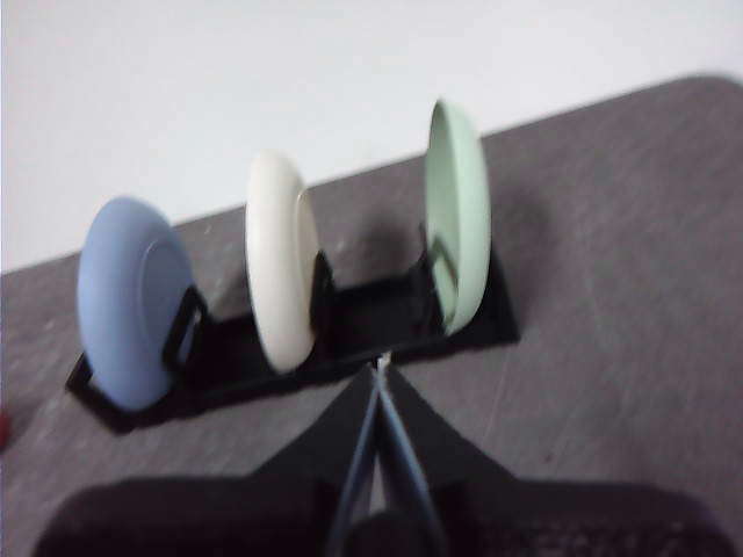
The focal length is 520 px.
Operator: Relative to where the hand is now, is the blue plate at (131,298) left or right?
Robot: left
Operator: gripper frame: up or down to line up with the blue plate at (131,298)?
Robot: down
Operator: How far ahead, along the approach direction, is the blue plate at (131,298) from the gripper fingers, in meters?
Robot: ~0.275 m
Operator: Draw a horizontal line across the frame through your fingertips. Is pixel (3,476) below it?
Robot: yes
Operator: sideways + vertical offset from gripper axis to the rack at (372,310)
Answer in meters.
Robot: 0.008 m left / 0.156 m down
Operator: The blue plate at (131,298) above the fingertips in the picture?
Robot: yes
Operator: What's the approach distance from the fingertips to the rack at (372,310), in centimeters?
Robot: ~37.6 cm
